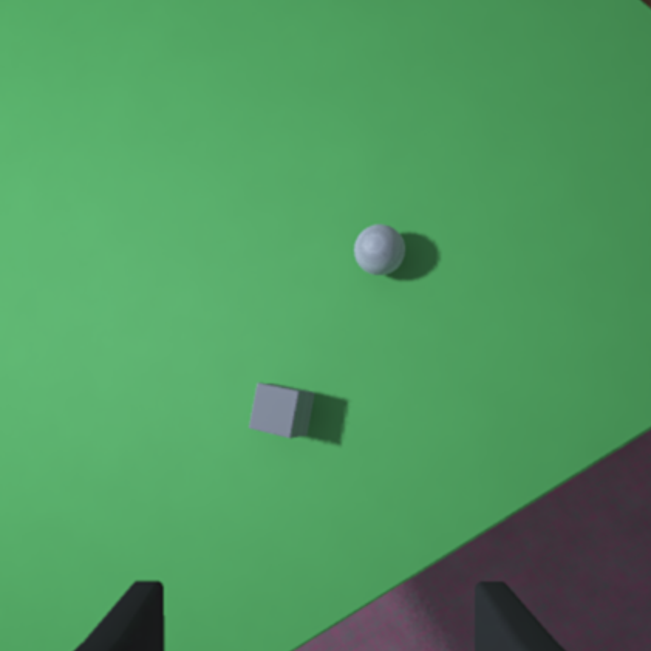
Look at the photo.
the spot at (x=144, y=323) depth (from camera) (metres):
0.518
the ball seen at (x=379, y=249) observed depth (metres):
0.409
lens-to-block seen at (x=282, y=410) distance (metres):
0.419
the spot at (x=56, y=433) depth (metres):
0.536
